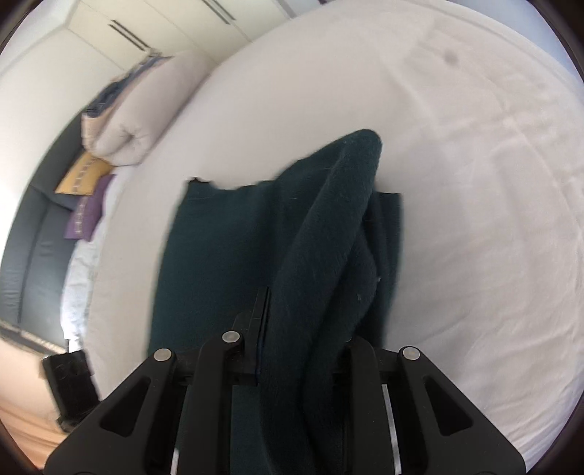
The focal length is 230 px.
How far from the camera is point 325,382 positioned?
70mm

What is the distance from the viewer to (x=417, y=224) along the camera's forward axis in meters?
0.136

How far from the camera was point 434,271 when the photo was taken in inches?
4.61

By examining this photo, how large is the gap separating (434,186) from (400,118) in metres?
0.085

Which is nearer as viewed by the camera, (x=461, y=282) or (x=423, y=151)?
(x=461, y=282)

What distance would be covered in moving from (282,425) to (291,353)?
0.109 ft

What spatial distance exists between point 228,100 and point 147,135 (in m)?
0.555

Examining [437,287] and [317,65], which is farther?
[317,65]

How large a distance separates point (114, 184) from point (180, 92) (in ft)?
2.014

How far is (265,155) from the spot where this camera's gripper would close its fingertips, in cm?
20.8

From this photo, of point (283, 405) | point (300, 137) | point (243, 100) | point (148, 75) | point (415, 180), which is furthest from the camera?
point (148, 75)

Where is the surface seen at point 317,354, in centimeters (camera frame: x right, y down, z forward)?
(1.3, 4.5, 7.6)

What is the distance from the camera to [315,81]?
29.1 centimetres

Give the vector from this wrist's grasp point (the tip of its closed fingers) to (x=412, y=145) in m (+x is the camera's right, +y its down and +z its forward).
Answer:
(0.108, -0.112, 0.028)

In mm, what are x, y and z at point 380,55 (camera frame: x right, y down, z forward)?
(141, -263, 228)

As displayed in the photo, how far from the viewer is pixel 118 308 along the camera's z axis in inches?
16.56

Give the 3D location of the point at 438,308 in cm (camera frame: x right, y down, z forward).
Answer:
(9.3, 4.4, 10.7)

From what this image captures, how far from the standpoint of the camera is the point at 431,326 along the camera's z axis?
0.347 ft

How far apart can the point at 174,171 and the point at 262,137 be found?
29.0 cm

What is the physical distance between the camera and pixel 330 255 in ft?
0.289

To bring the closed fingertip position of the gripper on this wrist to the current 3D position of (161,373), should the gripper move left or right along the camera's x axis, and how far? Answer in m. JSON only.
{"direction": "left", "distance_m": 0.041}

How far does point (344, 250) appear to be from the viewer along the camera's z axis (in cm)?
8.9

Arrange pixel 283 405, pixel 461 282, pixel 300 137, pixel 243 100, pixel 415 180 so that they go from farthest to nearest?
pixel 243 100 → pixel 300 137 → pixel 415 180 → pixel 461 282 → pixel 283 405

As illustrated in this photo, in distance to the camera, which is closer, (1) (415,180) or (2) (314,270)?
(2) (314,270)

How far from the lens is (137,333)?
1.055ft

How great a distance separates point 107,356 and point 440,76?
84.3cm

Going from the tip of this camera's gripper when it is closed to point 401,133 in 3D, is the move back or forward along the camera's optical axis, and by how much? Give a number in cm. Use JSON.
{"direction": "forward", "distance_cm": 3.9}
